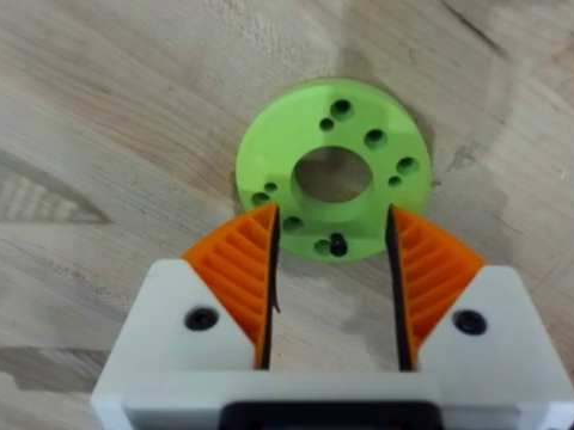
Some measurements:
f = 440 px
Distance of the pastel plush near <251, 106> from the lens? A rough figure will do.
no pastel plush in view

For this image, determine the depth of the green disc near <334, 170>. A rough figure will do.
approx. 22cm

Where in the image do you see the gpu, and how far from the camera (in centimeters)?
not found

